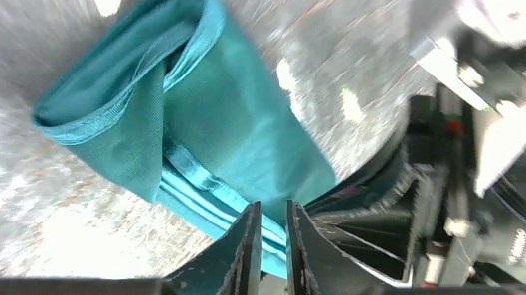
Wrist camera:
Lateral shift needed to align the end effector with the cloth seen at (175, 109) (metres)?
For the cloth seen at (175, 109): 0.044 metres to the left.
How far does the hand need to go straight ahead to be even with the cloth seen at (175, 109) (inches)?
1.9 inches more.
